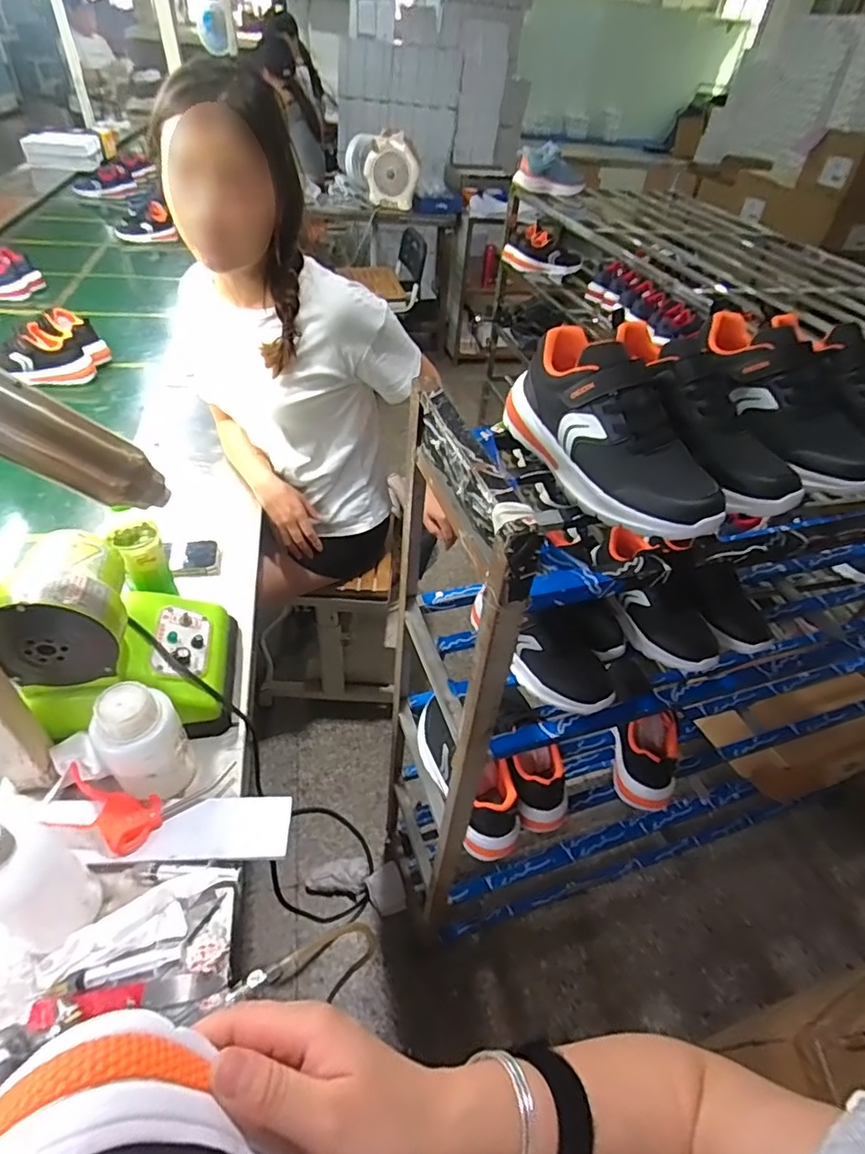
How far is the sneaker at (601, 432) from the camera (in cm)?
52.4
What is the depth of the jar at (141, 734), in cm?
60.5
